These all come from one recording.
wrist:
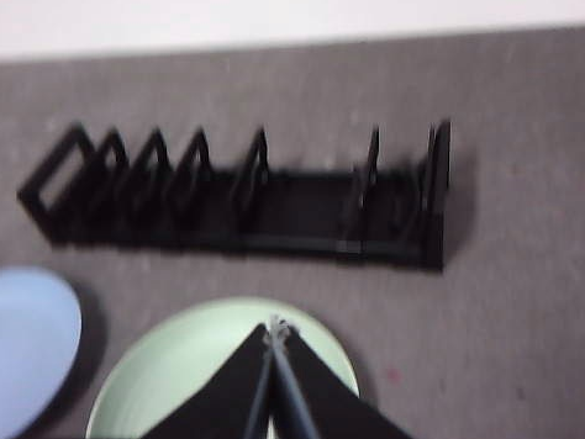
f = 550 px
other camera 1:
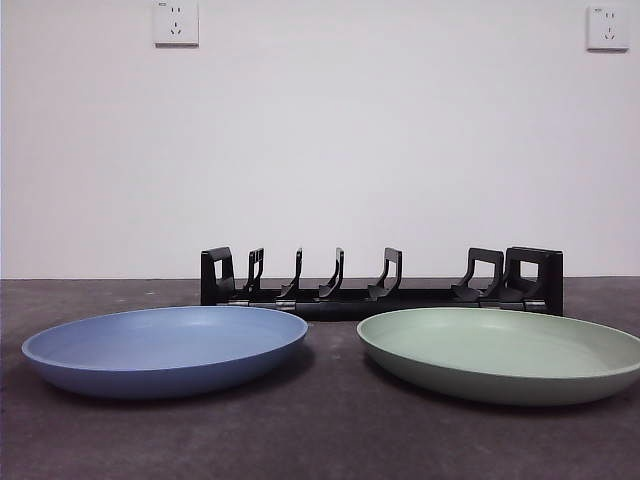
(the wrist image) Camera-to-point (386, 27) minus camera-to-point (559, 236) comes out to 11.5 inches.
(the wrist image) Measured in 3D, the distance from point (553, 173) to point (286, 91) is 13.4 inches.
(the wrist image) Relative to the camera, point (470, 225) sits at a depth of 20.1 inches.
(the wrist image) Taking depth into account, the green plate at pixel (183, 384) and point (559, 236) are 13.4 inches apart.
